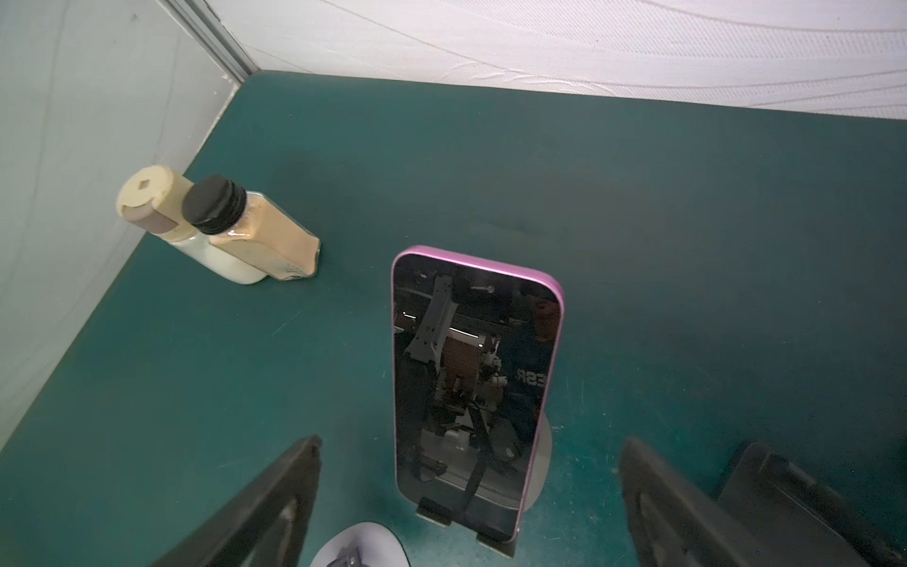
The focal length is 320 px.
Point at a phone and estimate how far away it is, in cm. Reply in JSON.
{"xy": [476, 313], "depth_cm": 12.7}
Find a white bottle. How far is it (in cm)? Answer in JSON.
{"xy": [149, 199], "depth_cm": 23.8}
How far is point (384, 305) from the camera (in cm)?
29.8
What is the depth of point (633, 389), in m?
0.234
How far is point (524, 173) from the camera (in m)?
0.322
